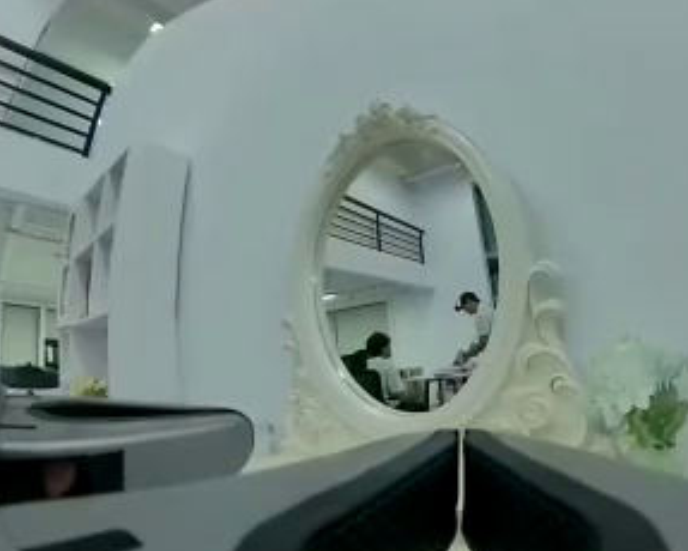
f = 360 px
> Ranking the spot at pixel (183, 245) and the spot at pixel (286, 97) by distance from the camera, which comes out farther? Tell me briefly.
Probably the spot at pixel (183, 245).
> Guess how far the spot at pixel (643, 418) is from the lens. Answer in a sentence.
It's about 13.0 in away.
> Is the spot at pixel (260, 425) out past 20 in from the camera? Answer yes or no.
yes
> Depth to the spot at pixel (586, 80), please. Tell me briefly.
Somewhere near 20.7 in.
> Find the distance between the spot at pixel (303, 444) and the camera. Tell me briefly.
Roughly 32.1 in from the viewpoint.
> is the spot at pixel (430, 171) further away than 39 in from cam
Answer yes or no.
no
